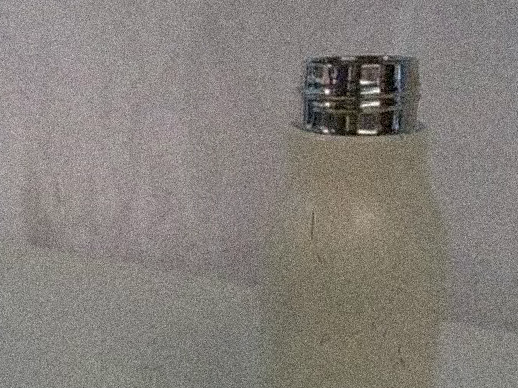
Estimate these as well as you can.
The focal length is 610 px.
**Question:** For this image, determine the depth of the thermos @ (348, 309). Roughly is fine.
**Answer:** Approx. 20 centimetres

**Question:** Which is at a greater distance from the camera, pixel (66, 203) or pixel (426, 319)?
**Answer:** Pixel (66, 203)

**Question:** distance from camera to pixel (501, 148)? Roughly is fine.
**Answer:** Approx. 52 centimetres

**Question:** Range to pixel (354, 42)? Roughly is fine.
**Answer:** Approx. 54 centimetres

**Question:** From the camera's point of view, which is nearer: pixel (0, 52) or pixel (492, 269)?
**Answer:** Pixel (492, 269)

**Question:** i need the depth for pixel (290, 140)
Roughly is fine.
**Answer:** Approx. 21 centimetres

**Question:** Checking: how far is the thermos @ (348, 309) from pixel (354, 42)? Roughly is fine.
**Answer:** Approx. 38 centimetres

